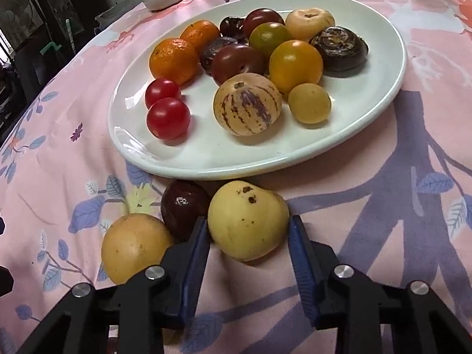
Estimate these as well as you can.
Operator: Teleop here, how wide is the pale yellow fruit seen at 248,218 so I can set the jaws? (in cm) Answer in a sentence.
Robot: My estimate is 3.8 cm.
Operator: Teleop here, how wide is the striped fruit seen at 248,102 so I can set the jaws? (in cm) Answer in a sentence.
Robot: My estimate is 4.0 cm.
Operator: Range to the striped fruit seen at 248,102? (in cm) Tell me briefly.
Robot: Roughly 14.3 cm.
